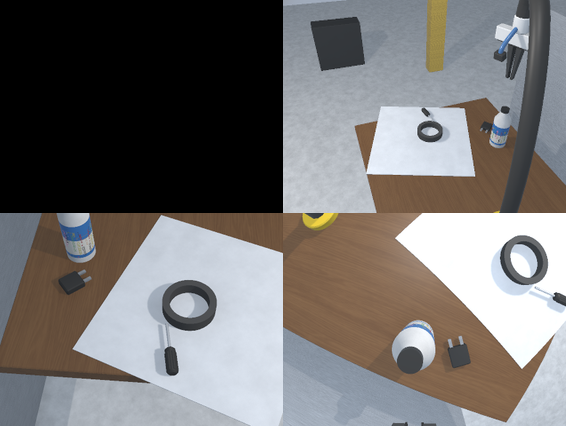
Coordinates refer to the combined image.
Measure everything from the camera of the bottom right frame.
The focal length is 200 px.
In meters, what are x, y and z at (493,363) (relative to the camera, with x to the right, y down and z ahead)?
(0.147, 0.092, 0.390)

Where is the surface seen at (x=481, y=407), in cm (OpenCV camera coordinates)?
(13.0, 19.7, 40.0)

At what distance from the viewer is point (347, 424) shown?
408 millimetres

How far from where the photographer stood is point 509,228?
36.1cm

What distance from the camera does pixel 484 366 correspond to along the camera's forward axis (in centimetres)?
39.1

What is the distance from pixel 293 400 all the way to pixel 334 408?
11.3 cm

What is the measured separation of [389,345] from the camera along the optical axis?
0.392m

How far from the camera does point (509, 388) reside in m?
0.394

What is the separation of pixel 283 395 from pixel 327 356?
12.83 inches

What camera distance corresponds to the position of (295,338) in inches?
28.06

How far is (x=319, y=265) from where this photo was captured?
379 millimetres

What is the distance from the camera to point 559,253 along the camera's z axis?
36.1 cm

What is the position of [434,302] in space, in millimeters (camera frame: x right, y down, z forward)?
(19, -33, 381)

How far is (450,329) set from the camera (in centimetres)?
38.5
